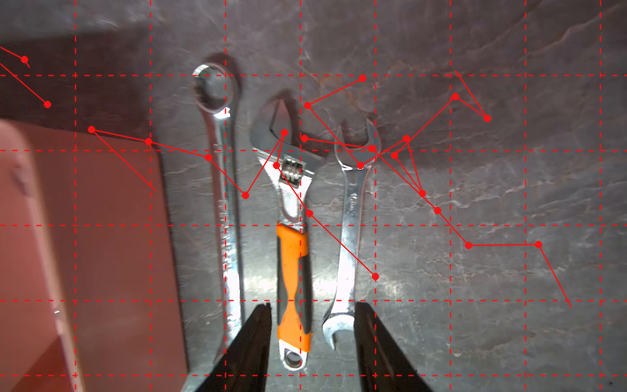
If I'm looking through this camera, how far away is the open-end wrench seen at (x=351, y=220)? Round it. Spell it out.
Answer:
seven inches
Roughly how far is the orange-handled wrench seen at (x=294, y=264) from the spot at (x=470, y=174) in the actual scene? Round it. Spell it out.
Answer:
six inches
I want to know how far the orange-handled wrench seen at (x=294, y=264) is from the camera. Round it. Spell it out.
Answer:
seven inches
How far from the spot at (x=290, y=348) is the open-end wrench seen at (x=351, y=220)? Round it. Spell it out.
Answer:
four inches
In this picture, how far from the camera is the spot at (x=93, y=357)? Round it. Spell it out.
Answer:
five inches
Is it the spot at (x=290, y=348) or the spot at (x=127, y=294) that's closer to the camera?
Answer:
the spot at (x=127, y=294)
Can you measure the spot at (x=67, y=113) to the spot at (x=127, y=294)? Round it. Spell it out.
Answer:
six inches
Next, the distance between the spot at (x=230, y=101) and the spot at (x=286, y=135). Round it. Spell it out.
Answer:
two inches
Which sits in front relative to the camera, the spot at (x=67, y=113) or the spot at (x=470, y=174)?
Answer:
the spot at (x=470, y=174)
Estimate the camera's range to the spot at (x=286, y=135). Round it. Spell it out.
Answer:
six inches
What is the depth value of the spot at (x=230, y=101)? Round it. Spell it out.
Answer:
six inches
